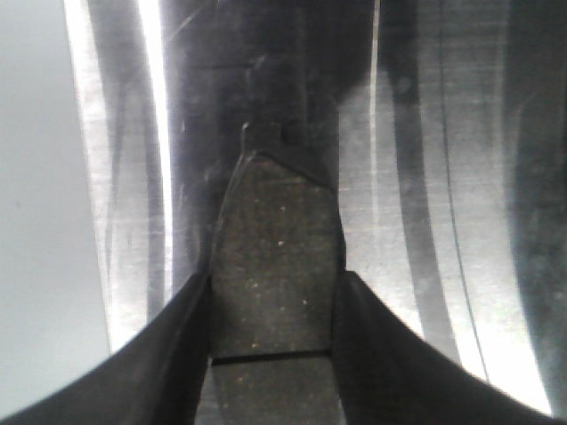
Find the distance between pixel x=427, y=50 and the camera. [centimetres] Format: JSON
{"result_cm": 12}
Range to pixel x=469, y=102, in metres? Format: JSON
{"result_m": 0.12}
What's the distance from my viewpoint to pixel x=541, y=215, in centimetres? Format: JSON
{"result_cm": 13}
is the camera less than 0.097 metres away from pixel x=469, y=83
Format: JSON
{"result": false}
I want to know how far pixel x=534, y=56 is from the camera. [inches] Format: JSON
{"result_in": 5}
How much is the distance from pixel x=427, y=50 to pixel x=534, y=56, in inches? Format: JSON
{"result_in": 1}
